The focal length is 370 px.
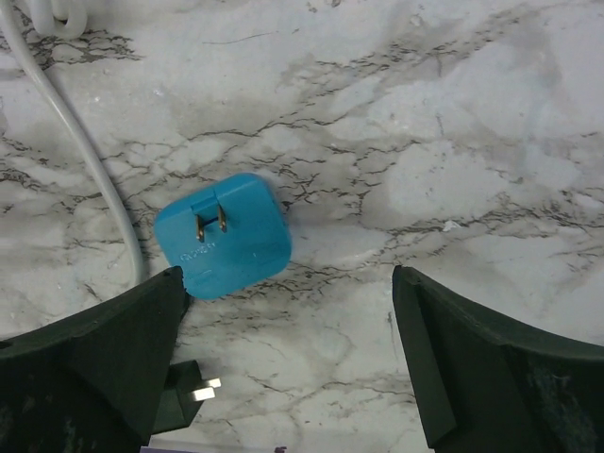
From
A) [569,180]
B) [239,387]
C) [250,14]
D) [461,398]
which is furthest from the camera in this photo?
[239,387]

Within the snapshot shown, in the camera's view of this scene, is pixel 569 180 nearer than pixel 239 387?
Yes

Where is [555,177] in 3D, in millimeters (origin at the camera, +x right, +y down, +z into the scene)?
(140, -29, 205)

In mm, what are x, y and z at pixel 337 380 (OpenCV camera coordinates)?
(21, 97, 237)

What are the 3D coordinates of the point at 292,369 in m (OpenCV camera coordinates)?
(-0.008, 0.089, 0.234)

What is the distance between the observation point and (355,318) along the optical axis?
0.225 metres

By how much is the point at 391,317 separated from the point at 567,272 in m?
0.109

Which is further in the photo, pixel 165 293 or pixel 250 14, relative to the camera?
pixel 250 14

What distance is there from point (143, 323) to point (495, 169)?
192 mm

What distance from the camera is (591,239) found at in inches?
8.42

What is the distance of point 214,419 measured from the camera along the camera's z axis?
244mm

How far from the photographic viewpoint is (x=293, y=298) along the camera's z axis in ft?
0.727

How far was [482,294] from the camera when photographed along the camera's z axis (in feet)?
0.728

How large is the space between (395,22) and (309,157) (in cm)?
8.0

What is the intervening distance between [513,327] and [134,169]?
7.53 inches

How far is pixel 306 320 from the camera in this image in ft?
0.740

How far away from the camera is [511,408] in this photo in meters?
0.071

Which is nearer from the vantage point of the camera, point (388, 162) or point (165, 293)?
point (165, 293)

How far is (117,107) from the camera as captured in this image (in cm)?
19.3

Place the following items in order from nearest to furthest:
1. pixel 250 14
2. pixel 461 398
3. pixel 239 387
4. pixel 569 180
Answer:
pixel 461 398 → pixel 250 14 → pixel 569 180 → pixel 239 387

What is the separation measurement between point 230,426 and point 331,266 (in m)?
0.131

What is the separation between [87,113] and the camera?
194mm

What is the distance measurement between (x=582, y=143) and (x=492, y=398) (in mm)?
185
